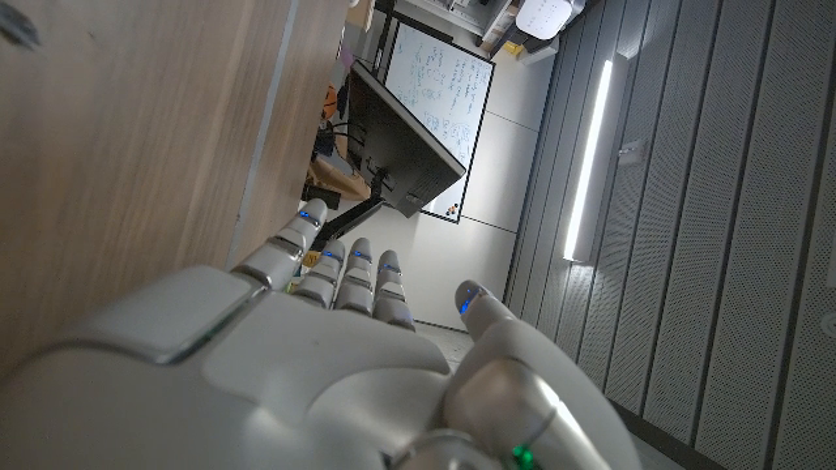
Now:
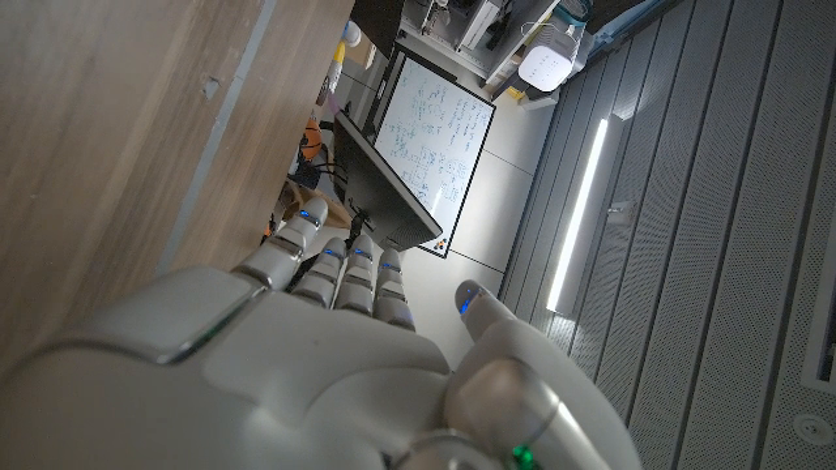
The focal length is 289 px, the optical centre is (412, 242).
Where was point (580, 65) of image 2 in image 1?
[579, 8]
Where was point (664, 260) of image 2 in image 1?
[680, 191]
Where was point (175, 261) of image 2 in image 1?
[262, 159]
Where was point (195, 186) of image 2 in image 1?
[274, 82]
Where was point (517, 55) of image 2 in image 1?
[513, 6]
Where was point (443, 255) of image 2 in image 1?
[455, 220]
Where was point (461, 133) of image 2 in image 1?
[463, 95]
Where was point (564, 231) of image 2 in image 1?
[575, 181]
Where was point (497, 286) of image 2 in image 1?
[510, 246]
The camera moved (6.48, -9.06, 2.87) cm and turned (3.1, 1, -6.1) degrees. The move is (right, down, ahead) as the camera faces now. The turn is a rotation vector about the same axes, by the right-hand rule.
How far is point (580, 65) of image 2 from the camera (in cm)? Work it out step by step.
In image 1: (579, 8)
Lens distortion: small, but non-square pixels can throw off triangulation
Estimated depth ≈ 204.2 cm
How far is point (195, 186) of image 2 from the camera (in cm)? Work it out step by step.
In image 1: (274, 82)
Lens distortion: small, but non-square pixels can throw off triangulation
Estimated depth ≈ 24.3 cm
